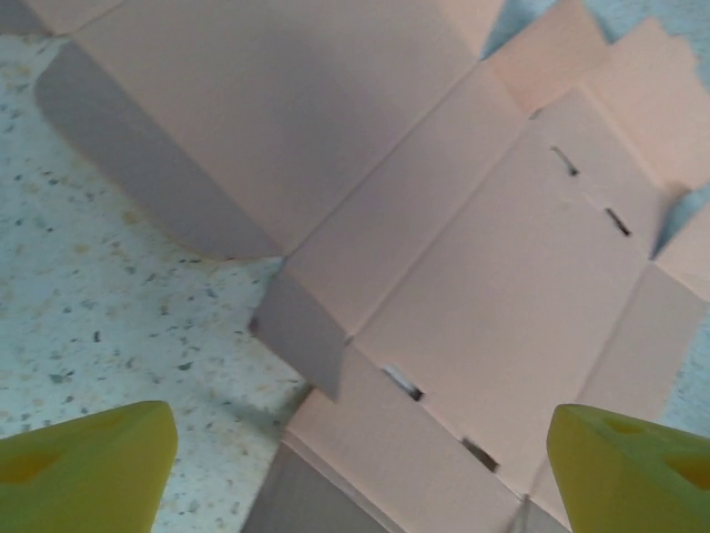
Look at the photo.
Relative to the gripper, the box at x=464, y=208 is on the right.
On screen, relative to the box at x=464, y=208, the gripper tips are lower.
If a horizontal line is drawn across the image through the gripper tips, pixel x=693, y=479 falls below it.
